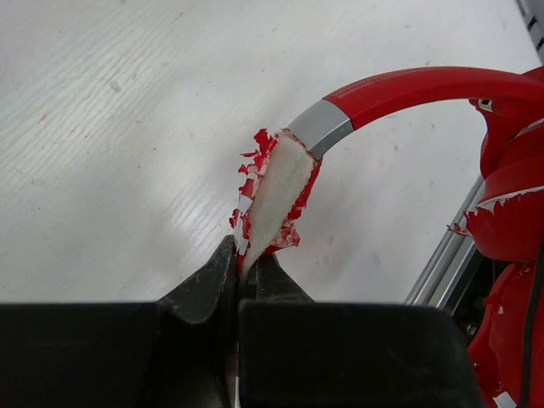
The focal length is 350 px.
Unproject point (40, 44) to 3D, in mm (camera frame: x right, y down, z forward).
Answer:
(-116, -80, 170)

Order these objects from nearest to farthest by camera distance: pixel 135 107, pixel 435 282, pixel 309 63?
pixel 135 107, pixel 309 63, pixel 435 282

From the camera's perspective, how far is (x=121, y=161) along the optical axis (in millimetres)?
193

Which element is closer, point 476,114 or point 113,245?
point 113,245

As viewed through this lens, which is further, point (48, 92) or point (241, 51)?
point (241, 51)

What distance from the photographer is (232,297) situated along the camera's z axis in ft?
0.324

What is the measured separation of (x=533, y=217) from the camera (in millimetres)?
122

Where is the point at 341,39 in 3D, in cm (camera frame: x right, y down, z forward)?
(5.2, -12.3, 26.2)

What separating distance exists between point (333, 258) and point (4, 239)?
211mm

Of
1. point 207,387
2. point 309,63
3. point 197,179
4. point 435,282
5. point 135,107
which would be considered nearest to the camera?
point 207,387

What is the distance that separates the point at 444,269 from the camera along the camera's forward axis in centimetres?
33.5

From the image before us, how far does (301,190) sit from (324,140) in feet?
0.051

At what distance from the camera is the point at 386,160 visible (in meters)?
0.293

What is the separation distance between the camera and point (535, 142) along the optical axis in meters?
0.125

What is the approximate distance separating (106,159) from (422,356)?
0.193m

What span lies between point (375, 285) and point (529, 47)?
0.322 meters

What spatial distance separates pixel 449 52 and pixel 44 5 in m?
0.319

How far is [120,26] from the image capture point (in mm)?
188

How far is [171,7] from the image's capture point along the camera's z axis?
0.200 metres

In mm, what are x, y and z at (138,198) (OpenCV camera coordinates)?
(-77, -3, 199)

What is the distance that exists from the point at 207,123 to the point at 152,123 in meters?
0.033

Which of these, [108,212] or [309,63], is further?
[309,63]

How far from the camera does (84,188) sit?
184mm
